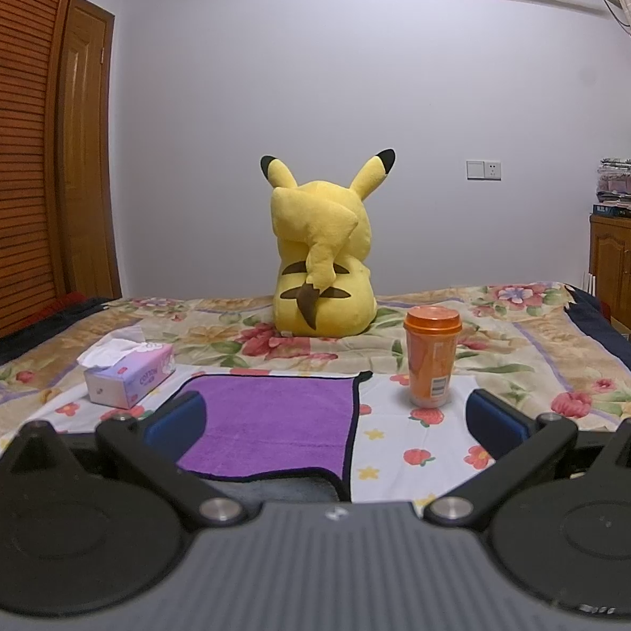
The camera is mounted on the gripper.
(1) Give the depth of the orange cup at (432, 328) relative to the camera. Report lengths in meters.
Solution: Roughly 0.513 m.
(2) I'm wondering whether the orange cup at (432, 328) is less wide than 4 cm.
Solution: Nope
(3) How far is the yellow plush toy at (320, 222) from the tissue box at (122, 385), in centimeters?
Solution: It comes to 51.3 cm.
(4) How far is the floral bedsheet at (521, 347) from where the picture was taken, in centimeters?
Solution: Roughly 77.6 cm from the viewpoint.
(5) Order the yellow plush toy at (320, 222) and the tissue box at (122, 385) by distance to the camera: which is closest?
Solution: The closer one is the tissue box.
